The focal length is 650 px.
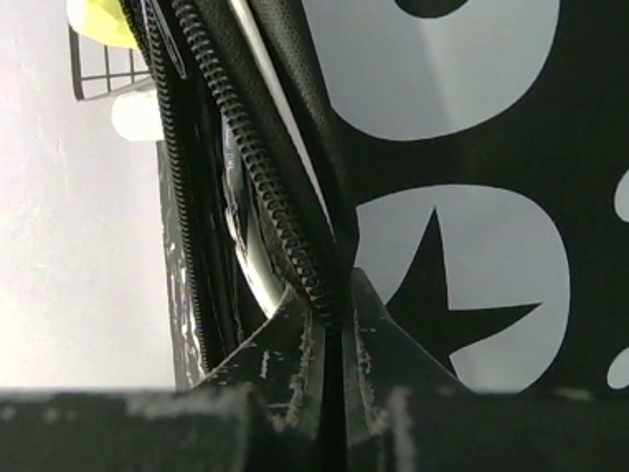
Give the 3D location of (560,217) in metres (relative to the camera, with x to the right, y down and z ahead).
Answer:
(0.069, -0.005, 0.179)

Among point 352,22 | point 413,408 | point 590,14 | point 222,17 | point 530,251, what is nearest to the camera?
point 413,408

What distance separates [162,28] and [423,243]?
0.273 feet

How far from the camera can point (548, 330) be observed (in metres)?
0.19

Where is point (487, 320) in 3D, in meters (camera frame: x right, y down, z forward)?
(0.049, 0.024, 0.180)

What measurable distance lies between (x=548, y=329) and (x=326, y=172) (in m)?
0.11

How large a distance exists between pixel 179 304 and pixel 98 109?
0.939ft

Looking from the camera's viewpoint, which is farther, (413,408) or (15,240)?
(15,240)

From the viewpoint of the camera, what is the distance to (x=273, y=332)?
0.329 feet

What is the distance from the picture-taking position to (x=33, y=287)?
0.87 m

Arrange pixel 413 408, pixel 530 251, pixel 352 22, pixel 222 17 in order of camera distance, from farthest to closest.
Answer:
pixel 530 251 > pixel 352 22 > pixel 222 17 > pixel 413 408

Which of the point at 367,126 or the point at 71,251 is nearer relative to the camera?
the point at 367,126

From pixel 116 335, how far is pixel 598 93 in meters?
0.85

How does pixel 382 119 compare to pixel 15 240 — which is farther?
pixel 15 240

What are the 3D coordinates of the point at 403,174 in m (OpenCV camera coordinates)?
(0.021, -0.015, 0.153)

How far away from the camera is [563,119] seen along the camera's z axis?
0.17 meters

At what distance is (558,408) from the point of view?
0.03 metres

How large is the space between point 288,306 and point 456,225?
0.07 m

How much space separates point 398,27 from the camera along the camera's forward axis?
139 mm

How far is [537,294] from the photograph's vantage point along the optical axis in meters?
0.18

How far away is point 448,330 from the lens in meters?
0.18

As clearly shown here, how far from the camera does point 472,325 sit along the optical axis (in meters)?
0.18

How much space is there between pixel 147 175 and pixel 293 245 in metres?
0.85
